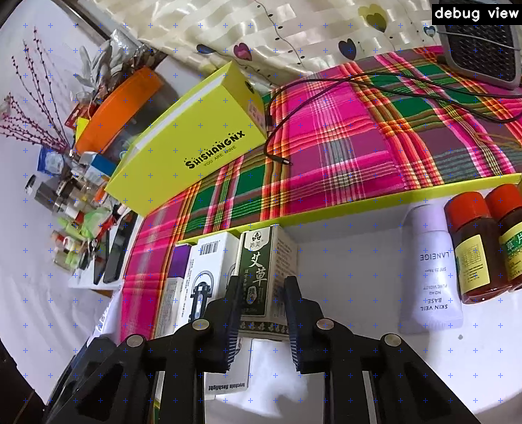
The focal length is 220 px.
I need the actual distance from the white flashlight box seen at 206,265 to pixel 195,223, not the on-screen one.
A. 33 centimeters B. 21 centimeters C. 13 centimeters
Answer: C
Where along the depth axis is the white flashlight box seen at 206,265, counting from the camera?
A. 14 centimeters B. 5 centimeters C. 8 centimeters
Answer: A
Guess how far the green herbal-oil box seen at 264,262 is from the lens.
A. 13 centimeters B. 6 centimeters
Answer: A
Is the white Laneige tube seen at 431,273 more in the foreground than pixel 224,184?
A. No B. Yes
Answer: B
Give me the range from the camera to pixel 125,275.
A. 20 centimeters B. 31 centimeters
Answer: B
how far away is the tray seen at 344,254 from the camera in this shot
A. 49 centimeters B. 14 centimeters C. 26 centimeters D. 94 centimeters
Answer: B
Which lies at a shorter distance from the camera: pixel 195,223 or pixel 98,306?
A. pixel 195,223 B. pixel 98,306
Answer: A
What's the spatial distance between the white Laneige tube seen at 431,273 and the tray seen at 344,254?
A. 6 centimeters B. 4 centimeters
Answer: A
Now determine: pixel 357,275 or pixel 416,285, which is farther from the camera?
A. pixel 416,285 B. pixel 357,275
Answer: B
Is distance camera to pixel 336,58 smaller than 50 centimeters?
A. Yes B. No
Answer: A
